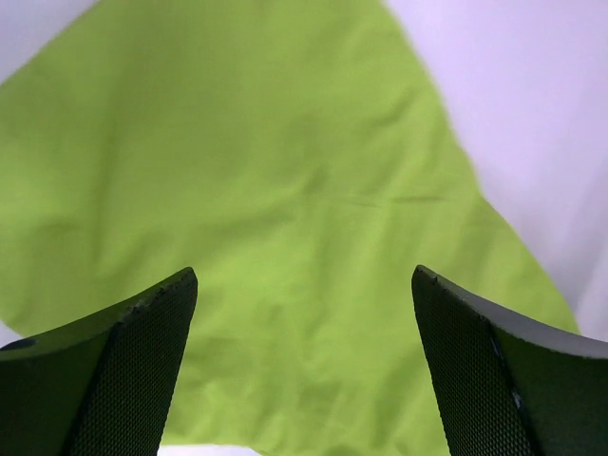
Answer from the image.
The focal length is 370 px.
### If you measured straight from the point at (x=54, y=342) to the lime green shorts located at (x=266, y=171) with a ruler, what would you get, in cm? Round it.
20 centimeters

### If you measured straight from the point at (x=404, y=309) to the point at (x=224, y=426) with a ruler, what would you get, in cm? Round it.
17 centimeters

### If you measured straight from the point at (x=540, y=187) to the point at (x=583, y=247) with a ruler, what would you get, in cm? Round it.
10 centimeters

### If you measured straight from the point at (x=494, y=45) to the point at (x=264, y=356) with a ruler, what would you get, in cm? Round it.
32 centimeters

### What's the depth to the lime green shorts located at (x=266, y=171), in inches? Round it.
10 inches

